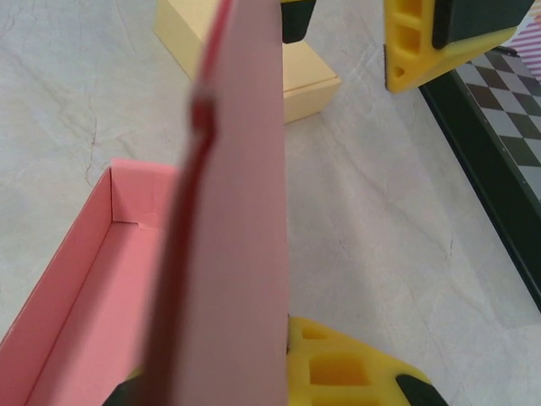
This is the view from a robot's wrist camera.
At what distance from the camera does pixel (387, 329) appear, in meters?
0.252
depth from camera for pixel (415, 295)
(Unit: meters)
0.276
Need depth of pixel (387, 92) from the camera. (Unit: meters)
0.417
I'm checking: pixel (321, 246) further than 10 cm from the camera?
yes
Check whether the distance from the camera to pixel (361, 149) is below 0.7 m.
yes
